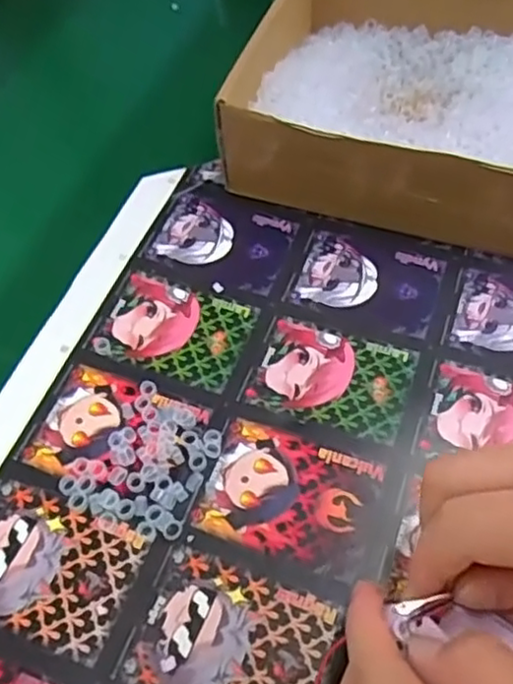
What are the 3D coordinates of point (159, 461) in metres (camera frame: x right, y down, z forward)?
(-0.047, 0.057, 0.334)

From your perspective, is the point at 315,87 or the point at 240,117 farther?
the point at 315,87

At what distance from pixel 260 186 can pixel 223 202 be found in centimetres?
2.8

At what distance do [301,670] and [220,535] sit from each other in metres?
0.066

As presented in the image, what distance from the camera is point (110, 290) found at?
39.1cm

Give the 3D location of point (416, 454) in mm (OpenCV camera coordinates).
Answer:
(78, 54, 326)

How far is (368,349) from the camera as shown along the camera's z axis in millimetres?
361

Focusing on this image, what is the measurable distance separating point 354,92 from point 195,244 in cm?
15.8

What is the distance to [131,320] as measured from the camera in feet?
1.248

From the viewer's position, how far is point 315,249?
400 mm

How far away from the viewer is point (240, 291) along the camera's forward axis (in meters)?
0.388

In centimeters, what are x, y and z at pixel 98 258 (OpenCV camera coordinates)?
(-9.5, -5.1, 40.5)

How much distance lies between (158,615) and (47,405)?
121 mm

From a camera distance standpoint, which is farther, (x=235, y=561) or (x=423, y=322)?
(x=423, y=322)

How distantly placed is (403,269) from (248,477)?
15.3 centimetres

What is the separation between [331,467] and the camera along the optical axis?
0.328 meters

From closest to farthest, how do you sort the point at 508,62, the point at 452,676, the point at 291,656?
the point at 452,676, the point at 291,656, the point at 508,62

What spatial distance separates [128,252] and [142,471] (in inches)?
5.40

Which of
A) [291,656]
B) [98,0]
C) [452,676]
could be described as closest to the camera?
[452,676]

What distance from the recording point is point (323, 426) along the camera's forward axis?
0.339m

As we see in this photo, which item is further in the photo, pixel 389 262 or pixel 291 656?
pixel 389 262

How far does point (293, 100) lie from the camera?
0.414 meters

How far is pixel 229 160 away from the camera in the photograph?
399mm
